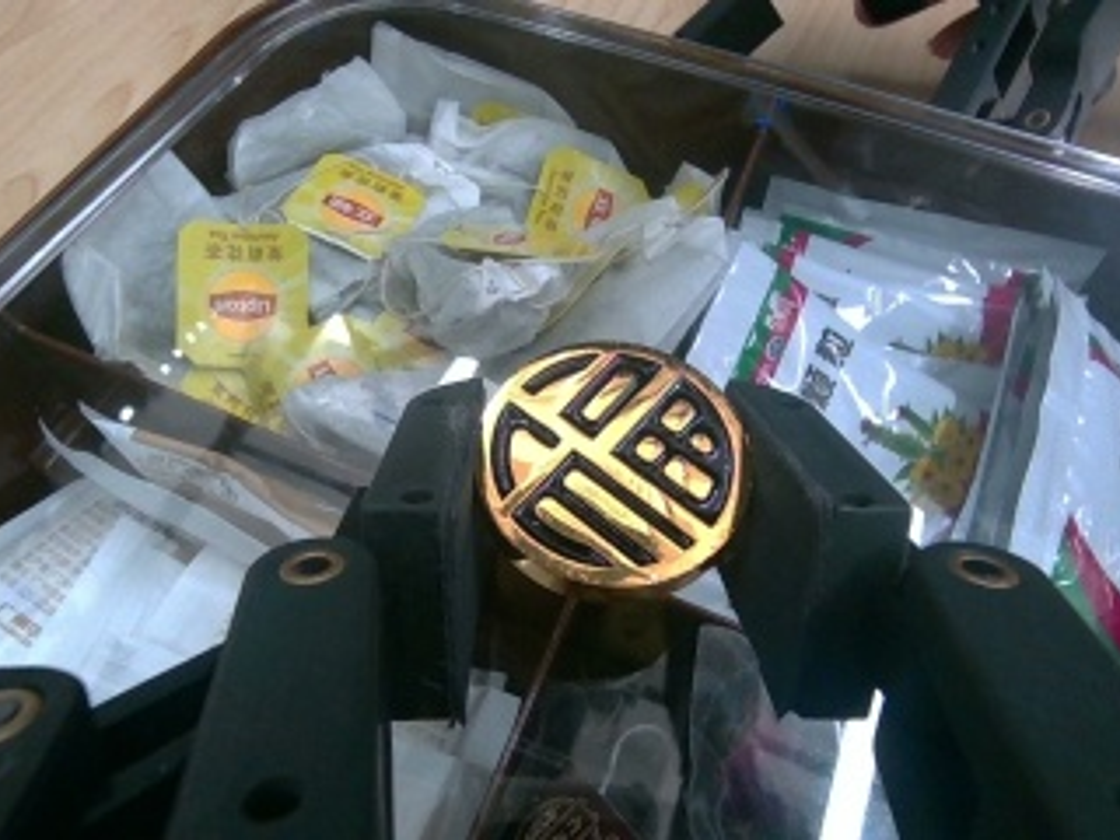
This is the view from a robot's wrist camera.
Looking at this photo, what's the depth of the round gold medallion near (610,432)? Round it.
~4 in

